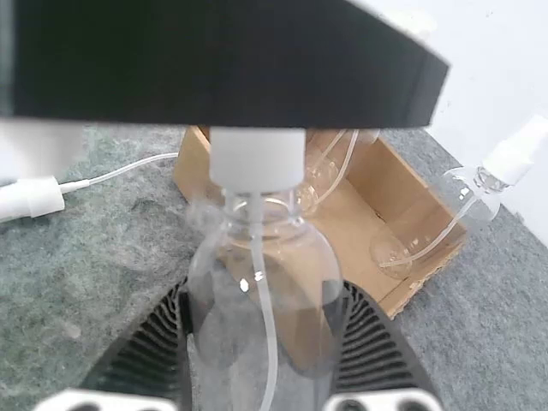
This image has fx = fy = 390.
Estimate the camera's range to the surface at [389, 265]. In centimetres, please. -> Approximately 31.1 centimetres.
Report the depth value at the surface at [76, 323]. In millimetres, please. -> 193 millimetres.
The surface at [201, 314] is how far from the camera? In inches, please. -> The depth is 4.2 inches.
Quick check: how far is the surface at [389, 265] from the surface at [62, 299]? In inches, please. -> Estimated: 9.0 inches.
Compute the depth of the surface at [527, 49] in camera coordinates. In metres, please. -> Close to 0.442 metres.
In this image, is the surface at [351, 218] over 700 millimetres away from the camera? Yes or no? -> no
